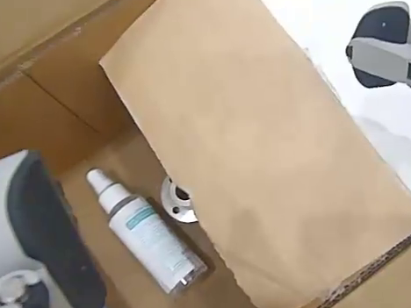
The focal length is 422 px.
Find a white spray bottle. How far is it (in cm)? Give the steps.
Pixel: (148, 234)
Opposite edges: (122, 243), (158, 212)
Apparent size = sqrt((158 - 122)^2 + (243 - 212)^2) = 48 px
Real size ≈ 4.1 cm
Depth = focal length * real size / apparent size = 422 * 4.1 / 48 = 36.0 cm
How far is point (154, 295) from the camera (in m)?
0.38
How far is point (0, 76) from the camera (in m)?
0.27
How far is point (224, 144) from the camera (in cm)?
26.9
